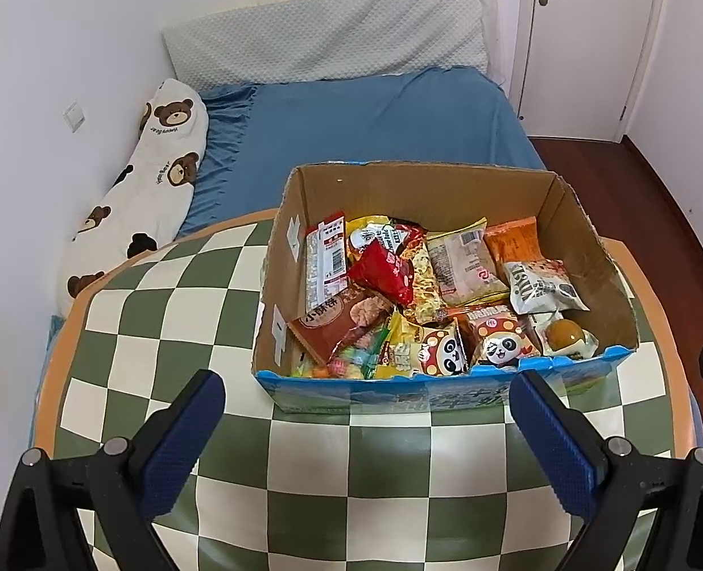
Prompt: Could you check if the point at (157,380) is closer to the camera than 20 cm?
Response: nope

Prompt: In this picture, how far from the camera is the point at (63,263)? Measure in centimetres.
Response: about 78.6 cm

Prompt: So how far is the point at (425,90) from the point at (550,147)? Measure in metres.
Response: about 0.912 m

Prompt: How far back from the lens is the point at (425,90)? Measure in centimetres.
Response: about 120.6 cm

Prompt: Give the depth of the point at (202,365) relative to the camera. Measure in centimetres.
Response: about 35.3 cm

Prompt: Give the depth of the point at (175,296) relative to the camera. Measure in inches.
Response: about 15.8 in

